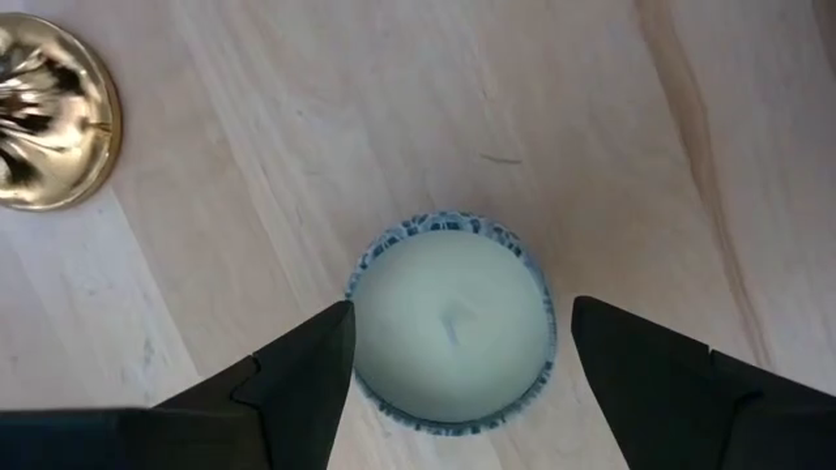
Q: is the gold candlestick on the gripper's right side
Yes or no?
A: no
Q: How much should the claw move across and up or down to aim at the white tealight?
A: 2 mm left and 15 mm down
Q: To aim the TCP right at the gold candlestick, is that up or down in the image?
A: up
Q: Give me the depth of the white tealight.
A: about 118 mm
